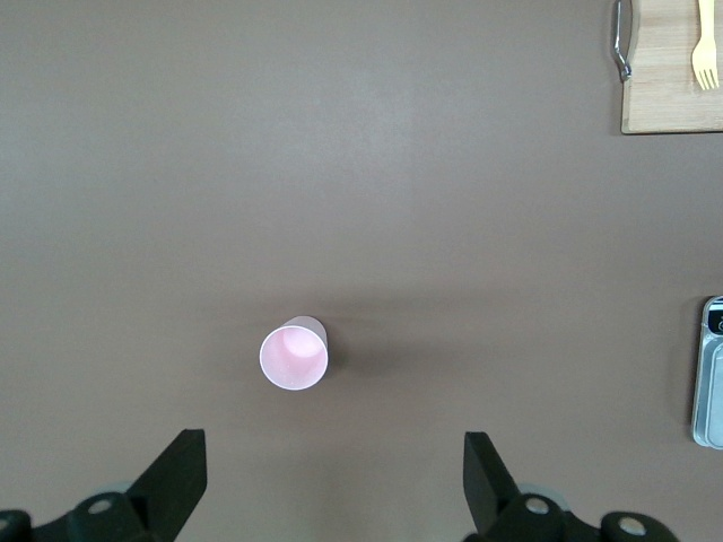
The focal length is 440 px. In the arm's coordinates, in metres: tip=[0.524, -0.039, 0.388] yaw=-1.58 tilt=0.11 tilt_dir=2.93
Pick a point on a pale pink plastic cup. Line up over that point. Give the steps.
Pale pink plastic cup: at (295, 352)
Spot straight below the gripper: (364, 262)
Gap right in the image ≈ -0.092 m
Gap up in the image ≈ -0.118 m
Image right, in the arm's axes = (cos(yaw), sin(yaw)) = (cos(-1.58), sin(-1.58)) = (-0.009, -1.000)
Image up, in the arm's axes = (-sin(yaw), cos(yaw)) = (1.000, -0.009)
Move = gap right × image right + gap up × image up = -0.092 × (-0.009, -1.000) + (-0.118) × (1.000, -0.009) = (-0.117, 0.093) m
Goal = tip + move = (0.524, -0.039) + (-0.117, 0.093) = (0.407, 0.054) m
Length of the move = √((-0.117)² + 0.093²) = 0.149 m
Lined up already (within 0.02 m)? 0.149 ≥ 0.02, so no
